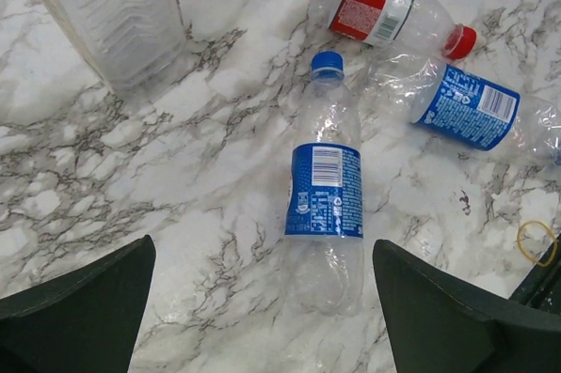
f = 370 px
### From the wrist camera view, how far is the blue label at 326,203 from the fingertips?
The distance separating the blue label at 326,203 from the fingertips is 15.5 cm.

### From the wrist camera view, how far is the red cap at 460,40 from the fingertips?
The distance separating the red cap at 460,40 from the fingertips is 35.7 cm.

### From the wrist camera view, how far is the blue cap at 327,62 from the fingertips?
The distance separating the blue cap at 327,62 from the fingertips is 24.4 cm.

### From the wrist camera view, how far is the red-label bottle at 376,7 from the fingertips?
The distance separating the red-label bottle at 376,7 from the fingertips is 29.9 cm.

